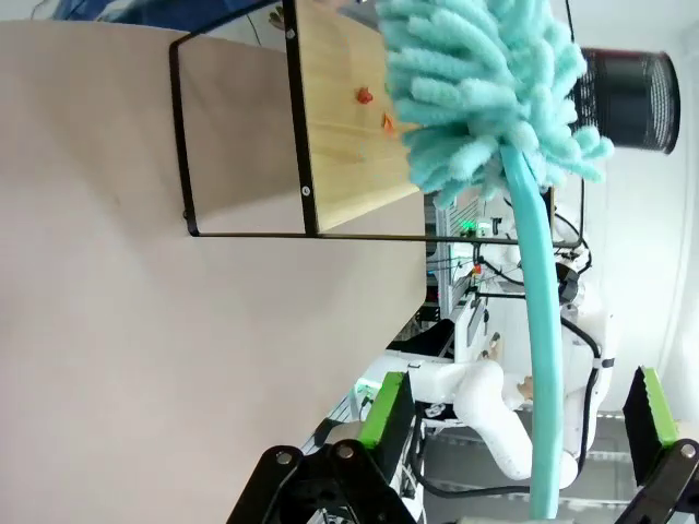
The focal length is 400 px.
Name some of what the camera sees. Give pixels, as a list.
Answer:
- handle [543, 371]

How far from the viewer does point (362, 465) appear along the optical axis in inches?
3.44

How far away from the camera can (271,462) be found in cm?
9.0

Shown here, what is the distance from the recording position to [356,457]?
0.09 m
